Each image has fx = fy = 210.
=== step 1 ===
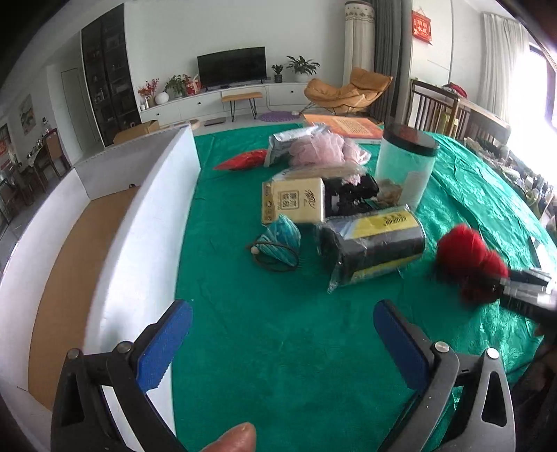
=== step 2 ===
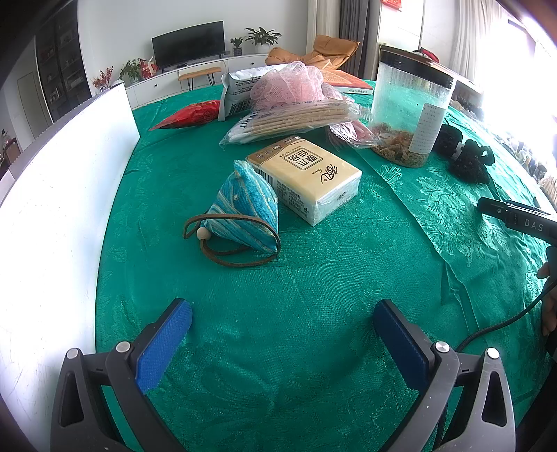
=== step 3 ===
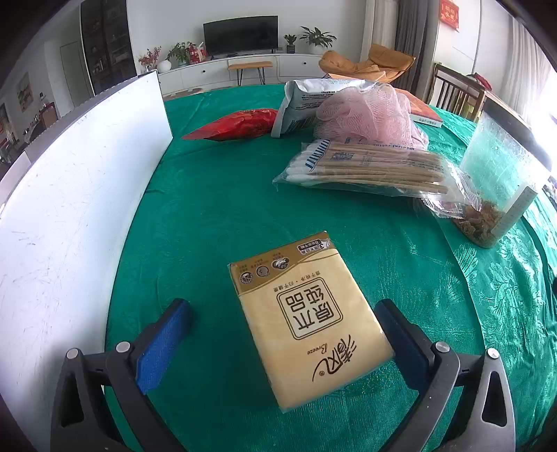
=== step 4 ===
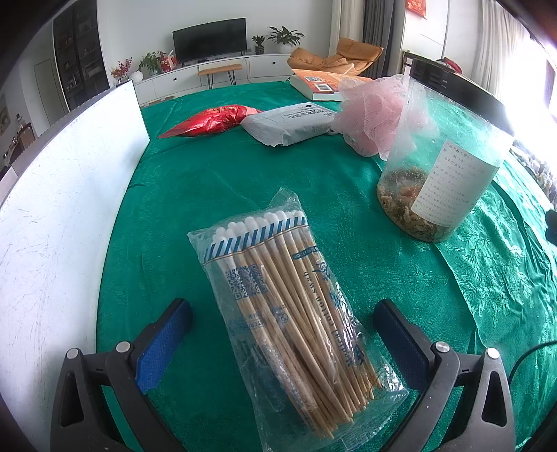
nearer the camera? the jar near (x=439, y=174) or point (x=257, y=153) The jar near (x=439, y=174)
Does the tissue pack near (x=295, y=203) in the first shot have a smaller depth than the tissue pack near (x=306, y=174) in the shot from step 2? No
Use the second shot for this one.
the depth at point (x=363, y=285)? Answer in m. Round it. 0.12m
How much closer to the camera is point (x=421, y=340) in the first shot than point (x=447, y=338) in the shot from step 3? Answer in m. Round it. 0.03m
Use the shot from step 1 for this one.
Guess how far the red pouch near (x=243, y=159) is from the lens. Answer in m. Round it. 0.35m
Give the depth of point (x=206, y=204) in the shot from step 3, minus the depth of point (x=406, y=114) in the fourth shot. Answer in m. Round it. 0.05m
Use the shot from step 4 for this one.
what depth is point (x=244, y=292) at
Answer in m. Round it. 0.09m
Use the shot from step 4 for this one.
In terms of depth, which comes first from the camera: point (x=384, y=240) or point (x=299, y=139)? Point (x=384, y=240)
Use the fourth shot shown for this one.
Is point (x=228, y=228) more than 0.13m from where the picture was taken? No
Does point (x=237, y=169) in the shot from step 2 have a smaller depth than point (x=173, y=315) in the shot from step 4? No
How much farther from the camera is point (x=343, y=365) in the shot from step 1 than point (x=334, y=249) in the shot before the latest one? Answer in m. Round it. 0.06m
